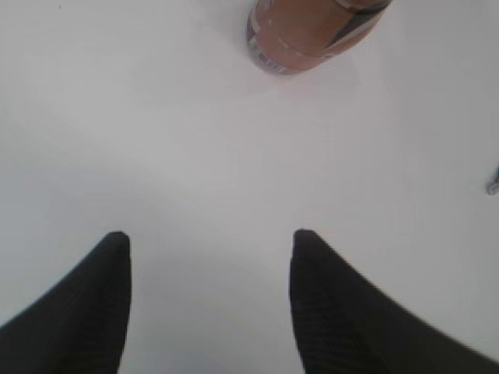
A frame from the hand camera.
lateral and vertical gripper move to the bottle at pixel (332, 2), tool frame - right by 2.2 in, then up by 2.3 in
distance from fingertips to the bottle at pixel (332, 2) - 5.5 in
